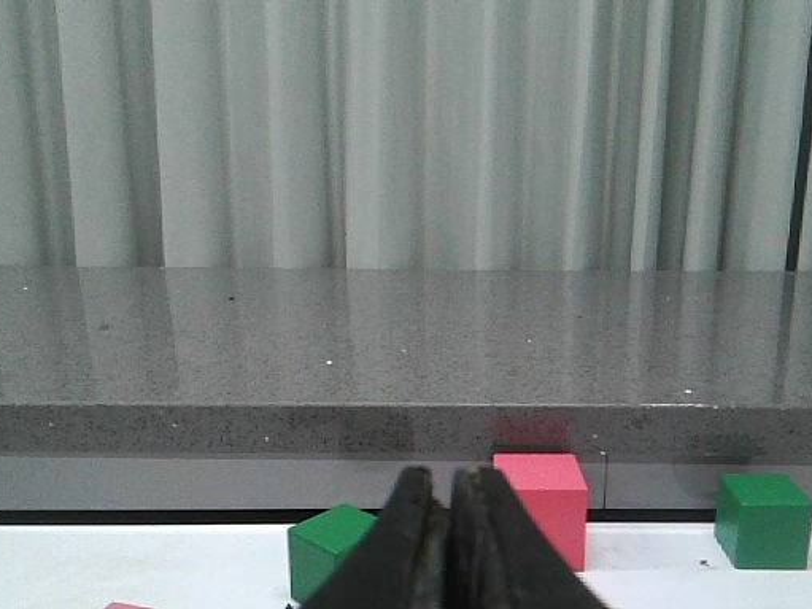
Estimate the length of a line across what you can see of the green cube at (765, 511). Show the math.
Real size: about 6.4 cm
Edges: (765, 474), (765, 568)
Size in pixels = 568 - 474 = 94 px
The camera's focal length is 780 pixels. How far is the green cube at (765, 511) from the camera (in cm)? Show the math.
Distance from the camera = focal length * real size / size in pixels = 780 * 6.4 / 94 = 53.1 cm
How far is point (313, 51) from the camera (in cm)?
114.5
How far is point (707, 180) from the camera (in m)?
1.17
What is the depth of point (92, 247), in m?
1.16
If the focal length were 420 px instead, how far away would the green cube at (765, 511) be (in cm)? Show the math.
Distance from the camera = focal length * real size / size in pixels = 420 * 6.4 / 94 = 28.6 cm
